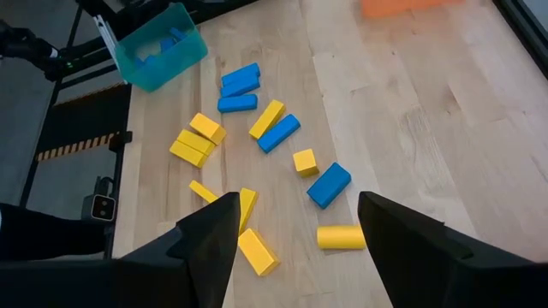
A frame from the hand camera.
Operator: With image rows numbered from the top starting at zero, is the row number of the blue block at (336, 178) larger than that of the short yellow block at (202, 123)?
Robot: Yes.
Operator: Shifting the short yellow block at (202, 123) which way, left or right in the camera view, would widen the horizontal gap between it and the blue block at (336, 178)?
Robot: Left.
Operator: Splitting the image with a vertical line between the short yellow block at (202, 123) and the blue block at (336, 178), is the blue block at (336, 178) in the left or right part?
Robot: Right.
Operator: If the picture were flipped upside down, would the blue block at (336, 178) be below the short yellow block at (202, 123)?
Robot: No.
